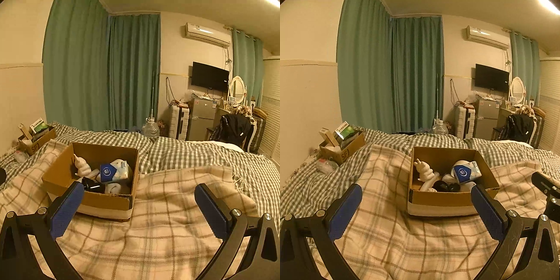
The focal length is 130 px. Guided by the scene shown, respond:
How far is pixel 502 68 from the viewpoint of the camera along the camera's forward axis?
1938 mm

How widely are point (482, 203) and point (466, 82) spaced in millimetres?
2471

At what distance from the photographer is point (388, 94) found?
2.16m

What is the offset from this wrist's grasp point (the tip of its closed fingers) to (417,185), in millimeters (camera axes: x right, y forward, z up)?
(-3, 270, -102)

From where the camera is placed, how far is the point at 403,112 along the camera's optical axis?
97.81 inches

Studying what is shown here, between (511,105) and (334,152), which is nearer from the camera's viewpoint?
(334,152)

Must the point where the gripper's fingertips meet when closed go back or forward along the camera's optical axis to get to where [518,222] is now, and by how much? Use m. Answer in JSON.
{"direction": "back", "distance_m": 0.077}

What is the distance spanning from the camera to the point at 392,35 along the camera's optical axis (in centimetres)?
185.3

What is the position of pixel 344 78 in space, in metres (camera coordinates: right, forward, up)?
(-0.596, 0.865, 0.509)

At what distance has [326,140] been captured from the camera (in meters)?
0.52

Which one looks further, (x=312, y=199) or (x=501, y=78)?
(x=501, y=78)

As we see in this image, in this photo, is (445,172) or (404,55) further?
(404,55)

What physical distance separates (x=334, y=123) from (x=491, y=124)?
2175 millimetres

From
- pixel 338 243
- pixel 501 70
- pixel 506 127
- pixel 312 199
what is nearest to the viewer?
pixel 338 243

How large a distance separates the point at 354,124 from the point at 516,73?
2.89 meters

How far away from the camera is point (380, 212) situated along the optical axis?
26.9cm

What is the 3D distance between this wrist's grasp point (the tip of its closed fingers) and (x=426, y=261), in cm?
20.5

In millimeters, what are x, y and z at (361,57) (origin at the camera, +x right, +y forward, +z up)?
(-577, 1061, 845)

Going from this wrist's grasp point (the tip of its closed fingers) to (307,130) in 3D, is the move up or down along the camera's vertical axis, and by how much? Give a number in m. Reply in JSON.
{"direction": "up", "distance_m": 0.101}

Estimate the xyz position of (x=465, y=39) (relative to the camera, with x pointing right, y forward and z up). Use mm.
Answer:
(858, 1830, 1881)

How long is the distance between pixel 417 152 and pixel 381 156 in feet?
0.45

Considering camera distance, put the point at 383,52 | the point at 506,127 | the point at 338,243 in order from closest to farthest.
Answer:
1. the point at 338,243
2. the point at 506,127
3. the point at 383,52

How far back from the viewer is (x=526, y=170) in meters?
0.36

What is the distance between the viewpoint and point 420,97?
7.744 feet

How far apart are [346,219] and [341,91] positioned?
1046 mm

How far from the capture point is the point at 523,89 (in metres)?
1.93

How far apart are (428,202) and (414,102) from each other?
230.0 centimetres
